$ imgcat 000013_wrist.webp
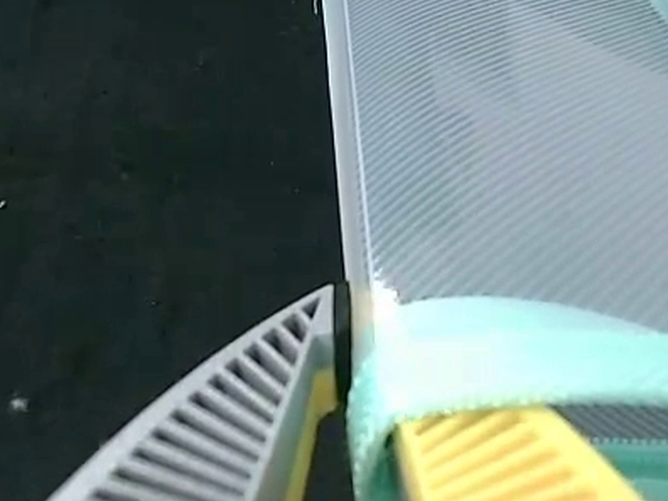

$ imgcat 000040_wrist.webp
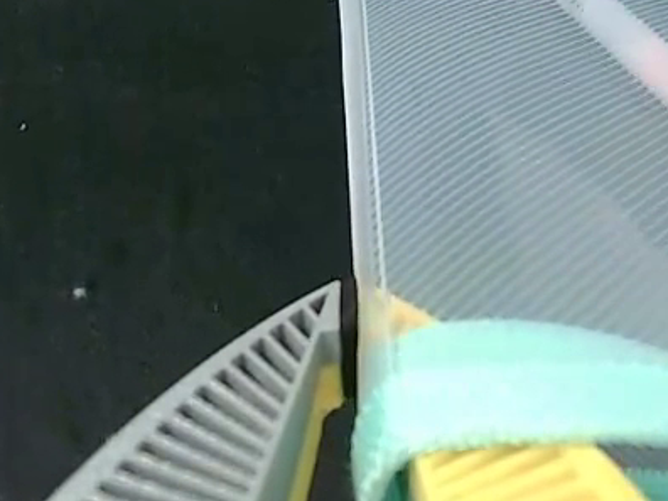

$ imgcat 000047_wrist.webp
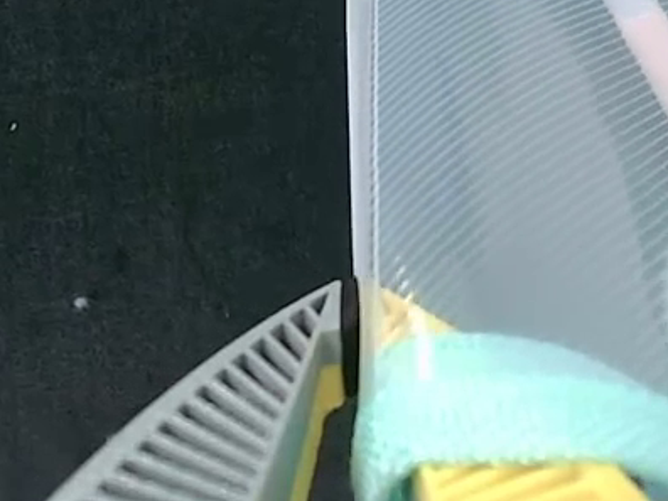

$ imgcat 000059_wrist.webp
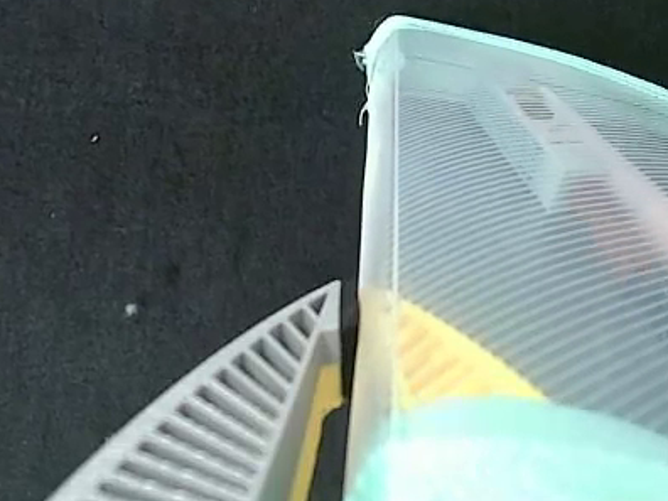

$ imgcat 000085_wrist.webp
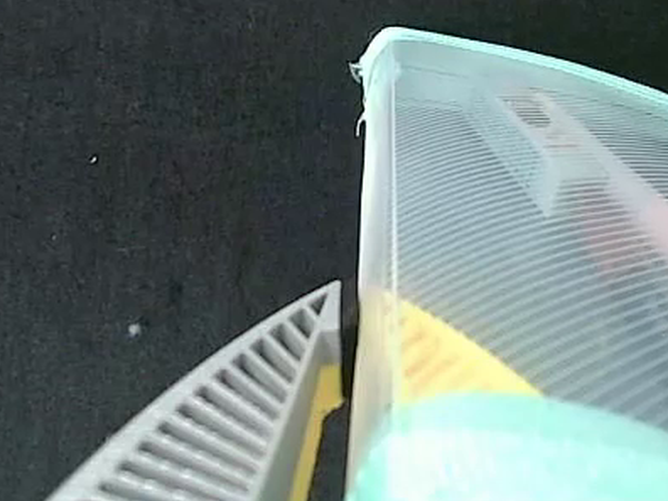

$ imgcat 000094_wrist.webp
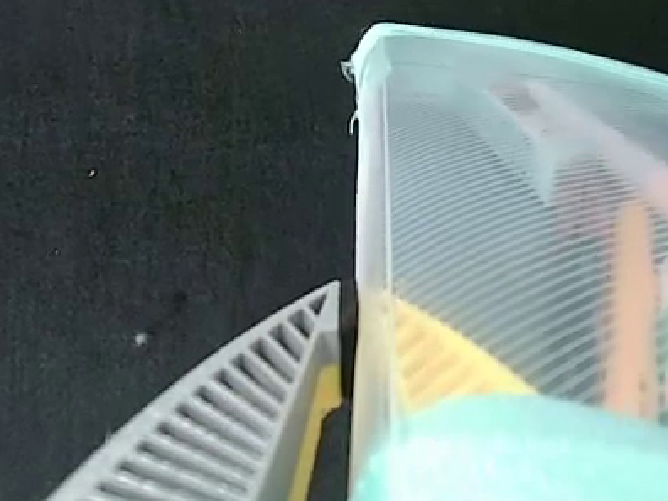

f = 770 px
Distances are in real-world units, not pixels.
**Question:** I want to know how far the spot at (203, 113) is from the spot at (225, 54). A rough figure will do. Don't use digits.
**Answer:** nineteen millimetres

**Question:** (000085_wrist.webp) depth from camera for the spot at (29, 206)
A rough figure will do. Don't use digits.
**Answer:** two hundred eighteen millimetres

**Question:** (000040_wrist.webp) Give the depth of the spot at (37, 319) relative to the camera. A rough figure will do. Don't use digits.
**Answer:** two hundred seventy-three millimetres

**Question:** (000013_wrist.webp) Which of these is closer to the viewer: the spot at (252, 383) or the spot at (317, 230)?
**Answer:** the spot at (252, 383)

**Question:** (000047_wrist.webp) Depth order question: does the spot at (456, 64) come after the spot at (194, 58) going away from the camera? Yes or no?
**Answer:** no

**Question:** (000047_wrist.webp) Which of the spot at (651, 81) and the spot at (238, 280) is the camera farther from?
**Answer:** the spot at (238, 280)

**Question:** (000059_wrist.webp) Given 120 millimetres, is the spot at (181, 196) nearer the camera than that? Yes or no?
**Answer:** no

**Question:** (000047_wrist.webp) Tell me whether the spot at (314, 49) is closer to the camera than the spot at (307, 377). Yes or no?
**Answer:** no

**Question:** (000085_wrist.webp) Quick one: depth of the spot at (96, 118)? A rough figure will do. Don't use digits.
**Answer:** two hundred ten millimetres

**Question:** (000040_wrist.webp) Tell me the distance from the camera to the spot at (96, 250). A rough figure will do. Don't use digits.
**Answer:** two hundred seventy millimetres

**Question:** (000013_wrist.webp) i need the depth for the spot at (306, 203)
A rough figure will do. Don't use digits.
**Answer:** two hundred thirty-two millimetres

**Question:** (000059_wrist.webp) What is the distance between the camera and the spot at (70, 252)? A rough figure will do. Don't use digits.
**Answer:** two hundred thirteen millimetres

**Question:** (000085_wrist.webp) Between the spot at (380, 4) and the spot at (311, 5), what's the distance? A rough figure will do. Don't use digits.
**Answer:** nineteen millimetres

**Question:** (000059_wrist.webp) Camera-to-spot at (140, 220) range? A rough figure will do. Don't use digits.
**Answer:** two hundred nine millimetres

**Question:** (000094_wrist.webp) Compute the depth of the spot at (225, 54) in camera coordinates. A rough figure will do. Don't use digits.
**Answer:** two hundred twenty-seven millimetres

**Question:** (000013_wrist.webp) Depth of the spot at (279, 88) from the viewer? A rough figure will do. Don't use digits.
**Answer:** two hundred forty-six millimetres

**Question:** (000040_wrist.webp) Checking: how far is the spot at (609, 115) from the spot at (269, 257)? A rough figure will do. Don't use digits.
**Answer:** one hundred twenty-six millimetres

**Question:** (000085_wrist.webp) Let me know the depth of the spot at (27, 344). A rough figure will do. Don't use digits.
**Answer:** two hundred thirty-one millimetres

